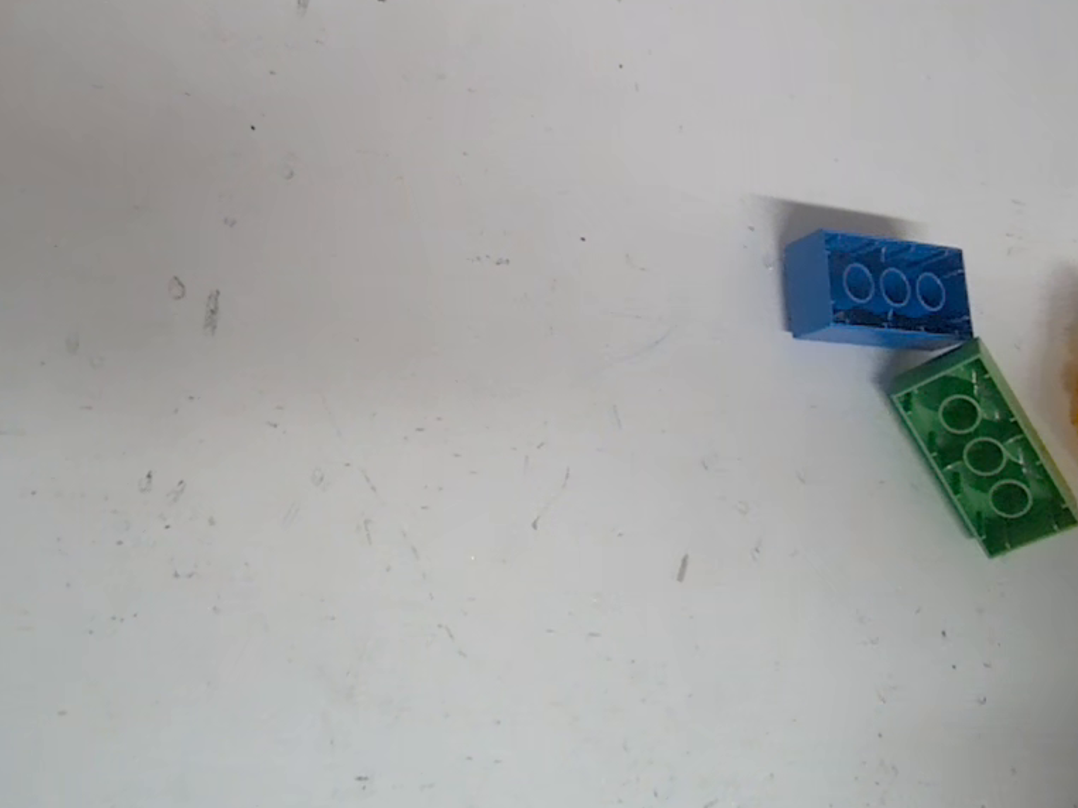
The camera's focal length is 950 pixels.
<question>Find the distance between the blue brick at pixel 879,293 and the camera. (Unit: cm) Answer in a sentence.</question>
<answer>The camera is separated from the blue brick at pixel 879,293 by 32.3 centimeters.</answer>
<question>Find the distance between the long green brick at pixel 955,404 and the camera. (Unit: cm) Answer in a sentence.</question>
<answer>The camera is separated from the long green brick at pixel 955,404 by 33.1 centimeters.</answer>
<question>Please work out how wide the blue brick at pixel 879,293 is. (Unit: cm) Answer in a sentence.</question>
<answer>The blue brick at pixel 879,293 has a width of 3.8 centimeters.</answer>
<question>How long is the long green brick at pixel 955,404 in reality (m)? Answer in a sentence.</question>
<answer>Judging from the image, the long green brick at pixel 955,404 is about 0.068 meters long.</answer>
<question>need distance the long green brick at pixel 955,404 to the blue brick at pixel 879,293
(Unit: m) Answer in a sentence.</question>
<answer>The segment joining the long green brick at pixel 955,404 and the blue brick at pixel 879,293 has a length of 0.048 meters.</answer>
